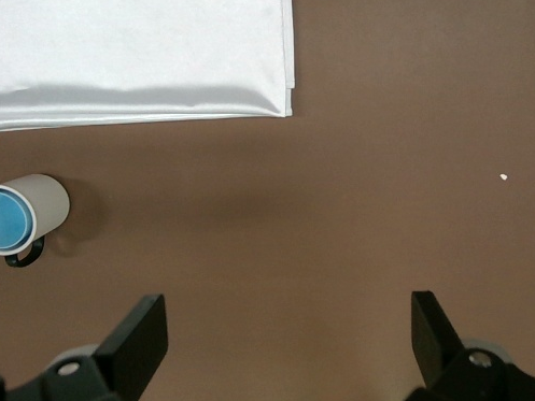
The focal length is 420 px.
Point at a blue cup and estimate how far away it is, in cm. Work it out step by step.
Pixel: (0, 217)
Opposite edges: (2, 190), (2, 252)
Apparent size = 252 − 190 = 62 px
True size ≈ 7.9 cm
Distance = focal length × true size / apparent size = 420 × 7.9 / 62 = 53.5 cm
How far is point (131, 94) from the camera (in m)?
0.582
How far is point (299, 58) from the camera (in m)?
0.578
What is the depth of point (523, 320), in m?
0.624
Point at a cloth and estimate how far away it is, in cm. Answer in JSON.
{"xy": [129, 4], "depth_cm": 56.9}
